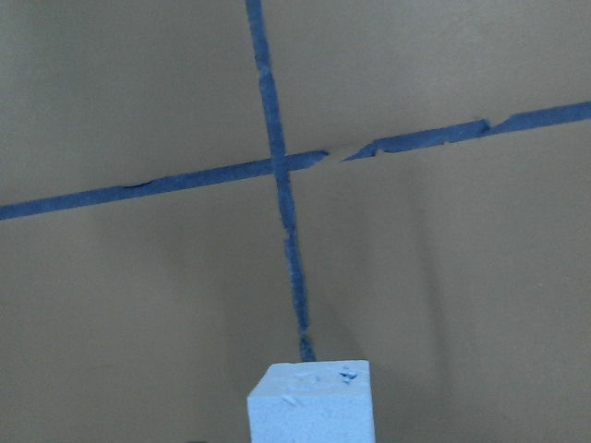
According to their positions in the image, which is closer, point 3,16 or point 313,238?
point 313,238

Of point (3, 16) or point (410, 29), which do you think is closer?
point (410, 29)

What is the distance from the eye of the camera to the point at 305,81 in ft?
0.887

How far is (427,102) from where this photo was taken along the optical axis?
0.846ft

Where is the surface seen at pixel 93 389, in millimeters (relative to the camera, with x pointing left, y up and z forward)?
(138, -115, 289)

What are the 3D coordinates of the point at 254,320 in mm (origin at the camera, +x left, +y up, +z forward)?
(27, -64, 272)

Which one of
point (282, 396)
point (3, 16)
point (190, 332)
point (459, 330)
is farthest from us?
point (3, 16)

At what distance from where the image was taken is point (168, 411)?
0.918ft

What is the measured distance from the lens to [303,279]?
267 mm

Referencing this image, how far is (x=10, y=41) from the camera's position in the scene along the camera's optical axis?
30.7 centimetres

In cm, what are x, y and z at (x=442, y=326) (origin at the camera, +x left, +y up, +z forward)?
(-8.7, -6.3, 25.4)

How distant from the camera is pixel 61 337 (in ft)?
0.964

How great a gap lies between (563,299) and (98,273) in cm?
29.1

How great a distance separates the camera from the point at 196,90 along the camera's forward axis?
0.925 ft

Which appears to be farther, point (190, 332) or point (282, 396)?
point (190, 332)

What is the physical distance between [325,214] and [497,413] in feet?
0.504

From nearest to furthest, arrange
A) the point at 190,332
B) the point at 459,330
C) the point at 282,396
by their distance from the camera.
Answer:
the point at 282,396
the point at 459,330
the point at 190,332

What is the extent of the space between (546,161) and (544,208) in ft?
0.088

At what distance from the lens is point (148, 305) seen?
0.284 m

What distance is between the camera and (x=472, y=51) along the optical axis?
254mm

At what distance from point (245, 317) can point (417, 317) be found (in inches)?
4.21

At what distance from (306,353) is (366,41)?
197mm

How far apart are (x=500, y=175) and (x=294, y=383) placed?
167 millimetres
